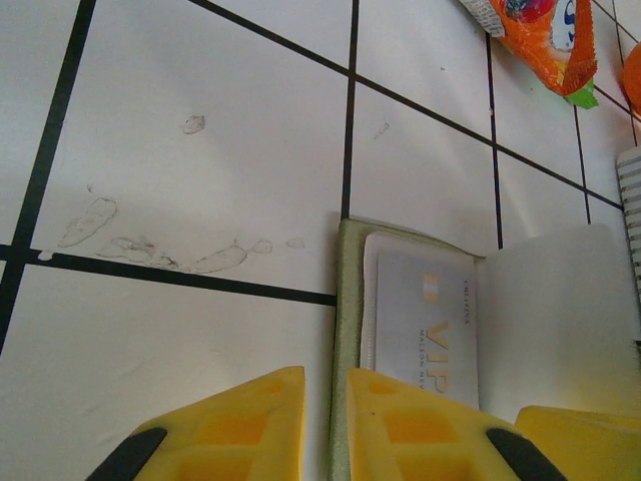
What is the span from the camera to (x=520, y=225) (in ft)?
0.722

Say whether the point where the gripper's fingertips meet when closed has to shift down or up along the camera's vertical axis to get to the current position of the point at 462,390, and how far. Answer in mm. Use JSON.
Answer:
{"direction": "down", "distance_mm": 23}

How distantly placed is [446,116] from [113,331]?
17.9 centimetres

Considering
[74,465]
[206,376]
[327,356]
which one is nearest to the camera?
[74,465]

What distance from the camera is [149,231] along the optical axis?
0.385 feet

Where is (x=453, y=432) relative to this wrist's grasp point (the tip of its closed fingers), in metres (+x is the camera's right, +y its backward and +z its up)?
(0.021, 0.029, 0.003)

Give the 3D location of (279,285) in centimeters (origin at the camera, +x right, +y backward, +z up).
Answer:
(-1.3, -13.6, -1.4)

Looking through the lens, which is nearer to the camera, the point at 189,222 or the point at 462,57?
the point at 189,222

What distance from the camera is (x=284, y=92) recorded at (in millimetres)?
153

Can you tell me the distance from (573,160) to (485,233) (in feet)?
0.408

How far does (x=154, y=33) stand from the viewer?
0.426 feet

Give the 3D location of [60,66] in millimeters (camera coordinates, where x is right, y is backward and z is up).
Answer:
(-74, -113, 51)

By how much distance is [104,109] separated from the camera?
0.117 meters

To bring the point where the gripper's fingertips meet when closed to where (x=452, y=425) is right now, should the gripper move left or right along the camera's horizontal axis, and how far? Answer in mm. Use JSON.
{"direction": "right", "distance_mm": 21}

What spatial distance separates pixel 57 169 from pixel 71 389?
0.058 metres

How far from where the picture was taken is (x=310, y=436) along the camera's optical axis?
0.131m

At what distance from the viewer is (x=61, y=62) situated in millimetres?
113

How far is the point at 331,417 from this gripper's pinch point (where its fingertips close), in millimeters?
47

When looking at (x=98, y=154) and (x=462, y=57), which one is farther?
(x=462, y=57)

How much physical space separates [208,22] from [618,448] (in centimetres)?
17.6

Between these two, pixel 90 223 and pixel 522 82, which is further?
pixel 522 82

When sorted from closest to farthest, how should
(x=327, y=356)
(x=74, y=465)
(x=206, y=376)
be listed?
1. (x=74, y=465)
2. (x=206, y=376)
3. (x=327, y=356)

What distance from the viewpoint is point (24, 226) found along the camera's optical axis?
10.1 centimetres

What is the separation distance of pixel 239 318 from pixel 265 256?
0.023 metres

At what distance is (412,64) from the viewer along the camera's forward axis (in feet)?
0.648

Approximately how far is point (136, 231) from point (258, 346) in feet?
0.169

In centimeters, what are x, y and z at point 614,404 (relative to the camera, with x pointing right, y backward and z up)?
(12.4, -16.4, -6.8)
